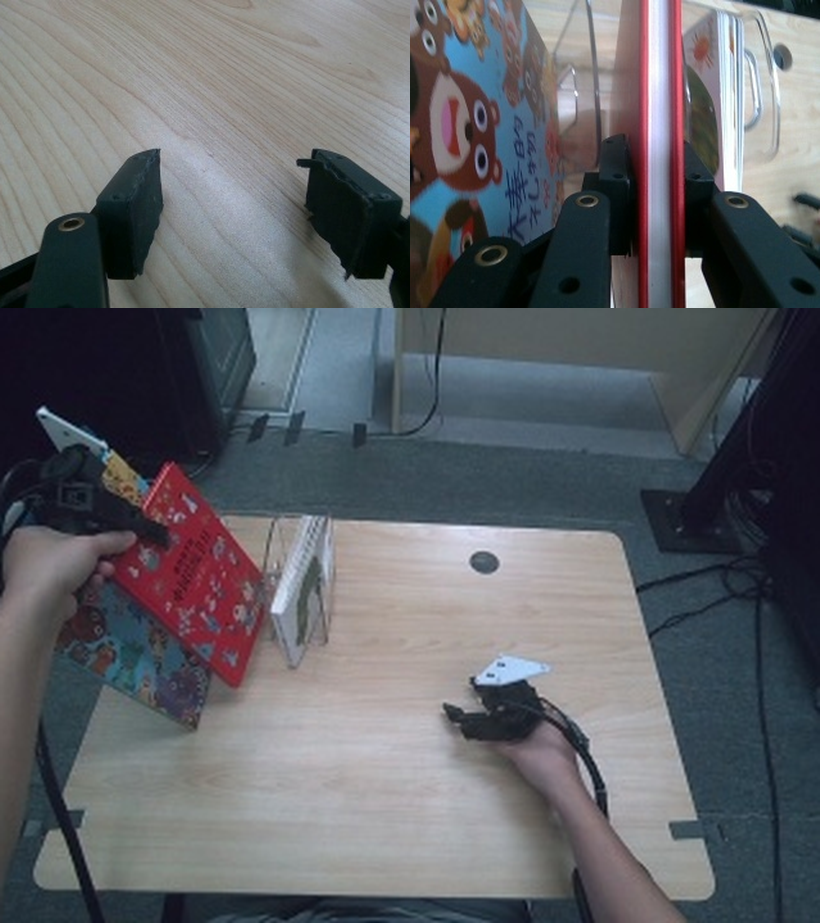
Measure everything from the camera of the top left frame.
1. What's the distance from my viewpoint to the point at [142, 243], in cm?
7.3 centimetres
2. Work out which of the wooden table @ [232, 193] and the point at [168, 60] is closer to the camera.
the wooden table @ [232, 193]
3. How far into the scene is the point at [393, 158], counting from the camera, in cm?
11.6 centimetres
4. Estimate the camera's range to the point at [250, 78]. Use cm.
14.2 centimetres
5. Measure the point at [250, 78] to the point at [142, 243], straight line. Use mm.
100 millimetres
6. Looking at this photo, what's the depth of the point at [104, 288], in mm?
49 millimetres
